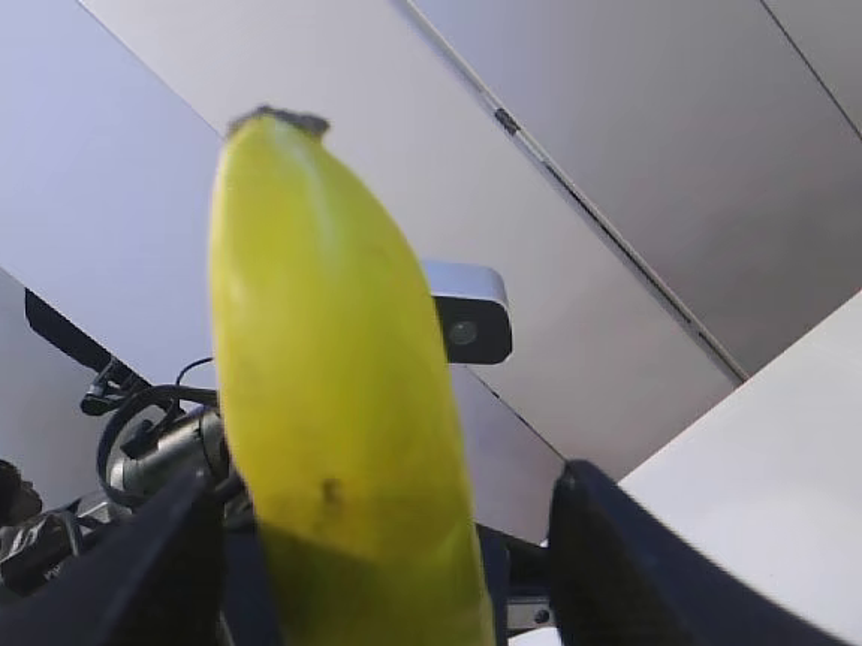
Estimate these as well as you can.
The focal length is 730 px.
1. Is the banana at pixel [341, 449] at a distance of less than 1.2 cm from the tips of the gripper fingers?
no
